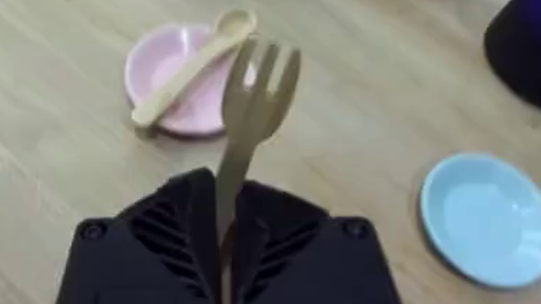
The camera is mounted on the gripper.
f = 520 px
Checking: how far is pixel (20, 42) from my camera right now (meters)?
Around 0.306 m.
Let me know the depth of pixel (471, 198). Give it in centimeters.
Around 31.9 cm.
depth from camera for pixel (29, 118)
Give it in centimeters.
Around 28.4 cm.
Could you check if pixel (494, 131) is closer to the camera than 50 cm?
Yes.
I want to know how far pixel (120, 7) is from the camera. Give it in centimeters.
Around 33.5 cm.
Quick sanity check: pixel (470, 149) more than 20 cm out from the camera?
Yes.
